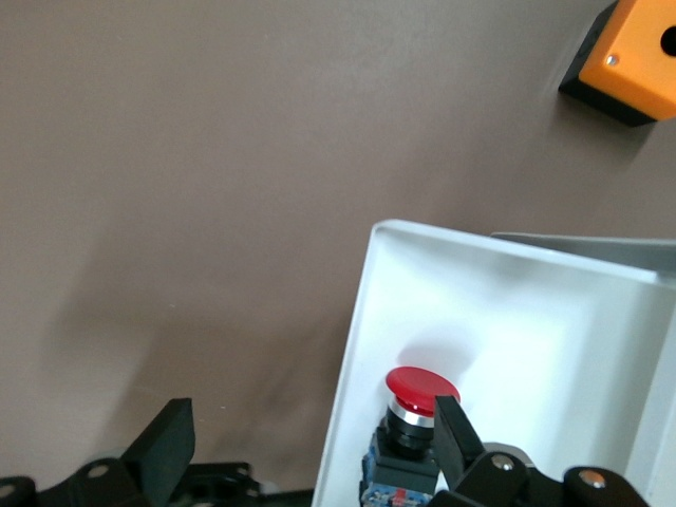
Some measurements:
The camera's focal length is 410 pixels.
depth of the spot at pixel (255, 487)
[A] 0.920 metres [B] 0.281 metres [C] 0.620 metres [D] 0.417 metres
B
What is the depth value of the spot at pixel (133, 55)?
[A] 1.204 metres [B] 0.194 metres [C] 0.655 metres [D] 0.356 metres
D
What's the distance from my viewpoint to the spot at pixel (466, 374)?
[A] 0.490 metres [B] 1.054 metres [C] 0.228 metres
C
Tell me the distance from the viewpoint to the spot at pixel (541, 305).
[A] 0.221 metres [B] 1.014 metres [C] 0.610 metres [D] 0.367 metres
A
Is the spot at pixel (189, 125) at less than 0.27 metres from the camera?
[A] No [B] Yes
A
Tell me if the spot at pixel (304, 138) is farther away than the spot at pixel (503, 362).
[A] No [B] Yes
B
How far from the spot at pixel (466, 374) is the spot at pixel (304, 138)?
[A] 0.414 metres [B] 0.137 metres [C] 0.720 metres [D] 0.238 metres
D
